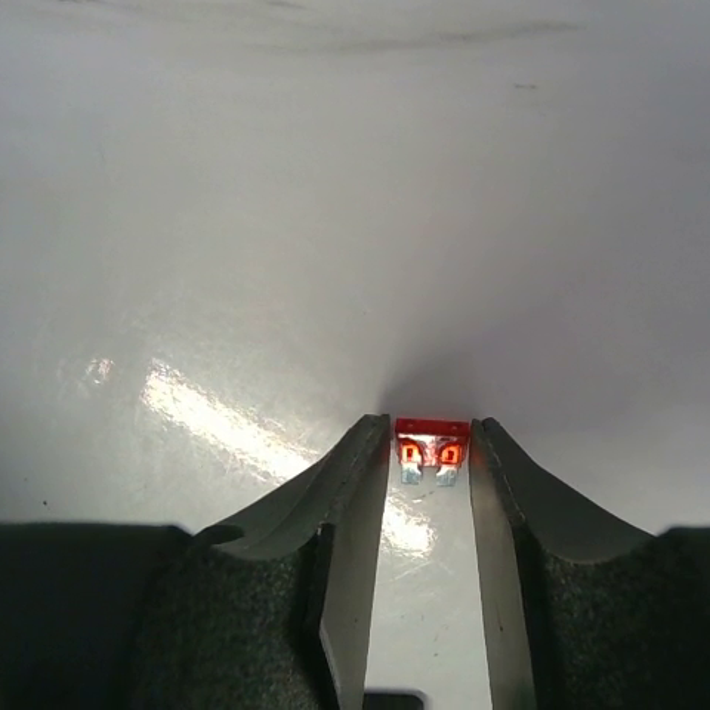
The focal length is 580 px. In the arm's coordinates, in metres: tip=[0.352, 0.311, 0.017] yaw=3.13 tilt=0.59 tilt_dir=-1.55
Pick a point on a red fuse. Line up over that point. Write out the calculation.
Red fuse: pixel (426, 443)
Spot straight below the gripper: (417, 429)
Gap right in the picture ≈ 0.002 m
Gap up in the picture ≈ -0.003 m
Picture right, in the arm's axes = (cos(yaw), sin(yaw)) = (cos(3.13), sin(3.13)) = (-1.000, 0.012)
Picture up, in the arm's axes = (-sin(yaw), cos(yaw)) = (-0.012, -1.000)
Move = gap right × picture right + gap up × picture up = 0.002 × (-1.000, 0.012) + (-0.003) × (-0.012, -1.000) = (-0.002, 0.003) m
New position = tip + move = (0.352, 0.311) + (-0.002, 0.003) = (0.350, 0.314) m
Distance to move = √((-0.002)² + 0.003²) = 0.004 m
Lined up before moving (within 0.02 m)? 0.004 < 0.02, so yes
